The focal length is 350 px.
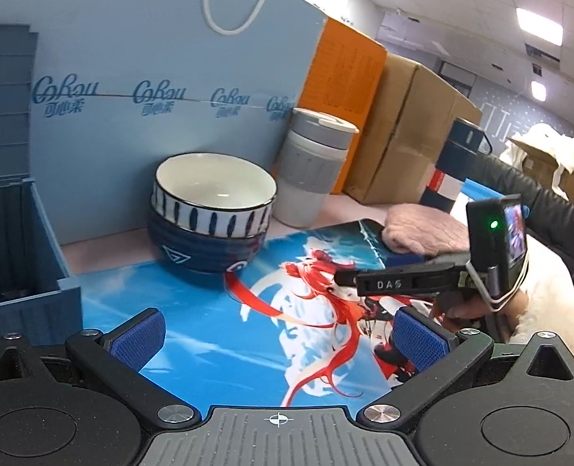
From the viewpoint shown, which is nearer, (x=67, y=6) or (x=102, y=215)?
(x=67, y=6)

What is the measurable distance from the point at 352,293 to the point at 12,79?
353 mm

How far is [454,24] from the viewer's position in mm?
4221

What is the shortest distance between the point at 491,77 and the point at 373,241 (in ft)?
21.131

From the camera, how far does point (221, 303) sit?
0.284 metres

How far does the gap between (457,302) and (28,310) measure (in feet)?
0.986

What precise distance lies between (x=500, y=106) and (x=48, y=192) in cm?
680.1

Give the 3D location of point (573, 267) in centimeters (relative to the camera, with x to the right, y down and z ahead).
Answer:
(126.7, 16.0, 117.1)

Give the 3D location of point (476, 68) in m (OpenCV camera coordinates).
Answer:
(3.429, -2.934, 5.165)

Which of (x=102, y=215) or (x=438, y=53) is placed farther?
(x=438, y=53)

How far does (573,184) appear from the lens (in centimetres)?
128.7

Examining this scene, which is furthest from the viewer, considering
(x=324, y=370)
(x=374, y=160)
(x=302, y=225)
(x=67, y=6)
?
(x=374, y=160)

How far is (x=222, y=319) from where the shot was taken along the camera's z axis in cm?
26.9

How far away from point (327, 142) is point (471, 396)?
367 millimetres

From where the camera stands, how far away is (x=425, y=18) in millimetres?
4605

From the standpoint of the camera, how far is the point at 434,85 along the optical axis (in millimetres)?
567

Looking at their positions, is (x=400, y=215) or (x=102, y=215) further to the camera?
(x=400, y=215)

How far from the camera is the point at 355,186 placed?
2.083ft

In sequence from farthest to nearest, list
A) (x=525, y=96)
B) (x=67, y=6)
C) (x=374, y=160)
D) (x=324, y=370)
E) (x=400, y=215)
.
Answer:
(x=525, y=96) > (x=374, y=160) > (x=400, y=215) > (x=324, y=370) > (x=67, y=6)

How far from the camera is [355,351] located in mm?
283

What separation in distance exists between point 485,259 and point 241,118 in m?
0.277

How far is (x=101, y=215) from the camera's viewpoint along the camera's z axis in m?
0.286

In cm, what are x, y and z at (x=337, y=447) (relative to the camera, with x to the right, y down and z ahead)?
(0.9, 3.8, 5.3)
